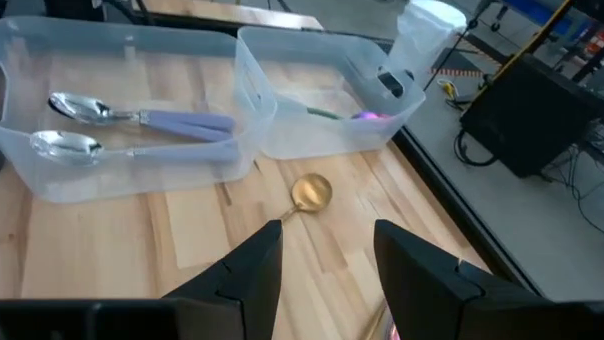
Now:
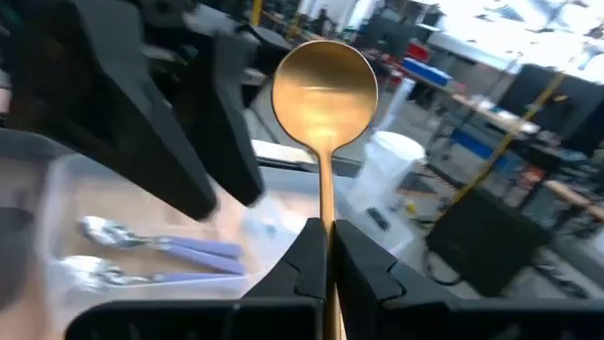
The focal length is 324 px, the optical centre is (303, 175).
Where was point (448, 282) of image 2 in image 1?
[482, 163]
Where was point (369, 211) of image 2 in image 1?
[381, 77]
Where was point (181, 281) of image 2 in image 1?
[166, 154]
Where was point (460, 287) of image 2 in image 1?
[494, 167]
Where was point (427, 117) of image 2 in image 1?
out of view
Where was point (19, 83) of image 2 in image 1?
moved
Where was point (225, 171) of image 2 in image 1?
moved
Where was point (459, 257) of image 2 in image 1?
[496, 137]
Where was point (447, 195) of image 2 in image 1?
[489, 71]
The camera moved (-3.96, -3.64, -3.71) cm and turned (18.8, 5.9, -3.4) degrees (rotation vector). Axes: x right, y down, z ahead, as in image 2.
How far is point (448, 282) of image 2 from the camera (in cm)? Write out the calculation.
In image 1: (482, 163)
Lens distortion: small
With the camera's turn undone = (482, 163) rotated by (-18.8, -5.9, 3.4) degrees = (445, 280)
Parallax in x = 445 - 448 = -3 px, too small to triangulate
Depth by eye: about 203.9 cm
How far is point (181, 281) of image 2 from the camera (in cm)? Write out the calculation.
In image 1: (166, 154)
Lens distortion: small
With the camera's turn undone = (166, 154) rotated by (-18.8, -5.9, 3.4) degrees = (118, 254)
Parallax in x = 118 - 181 = -63 px
Pixels from centre = 118 - 303 = -185 px
Depth = (focal length * move right - pixels from centre * move ahead) / parallax = (324 * (-3.96) - (-185) * (-3.71)) / (-63) = (-1283.04 - 686.35) / (-63) = -1969.39 / (-63) = 31.3 cm
